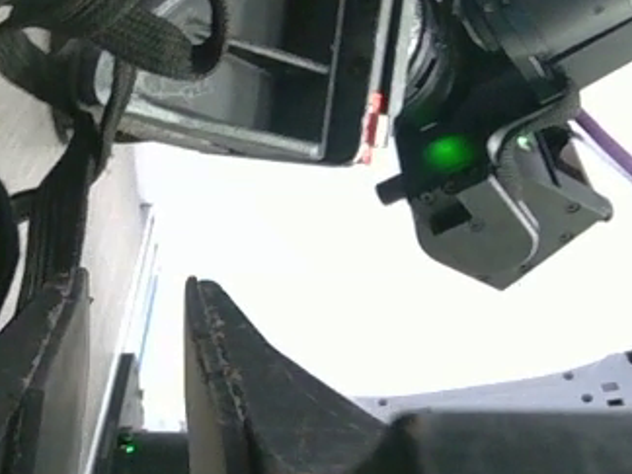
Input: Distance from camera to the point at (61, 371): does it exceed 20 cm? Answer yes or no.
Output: no
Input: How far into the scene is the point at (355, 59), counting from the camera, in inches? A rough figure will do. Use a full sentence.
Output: The camera is separated from the point at (355, 59) by 9 in.
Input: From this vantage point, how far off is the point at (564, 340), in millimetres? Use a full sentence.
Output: The estimated depth of the point at (564, 340) from the camera is 889 mm.
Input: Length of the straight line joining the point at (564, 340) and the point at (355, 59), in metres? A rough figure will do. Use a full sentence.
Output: The estimated distance from the point at (355, 59) to the point at (564, 340) is 0.71 m.
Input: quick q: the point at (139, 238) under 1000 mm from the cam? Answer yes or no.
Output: yes
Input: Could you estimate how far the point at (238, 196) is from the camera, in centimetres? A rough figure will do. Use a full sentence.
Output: Along the camera's viewing axis, the point at (238, 196) is 82 cm out.
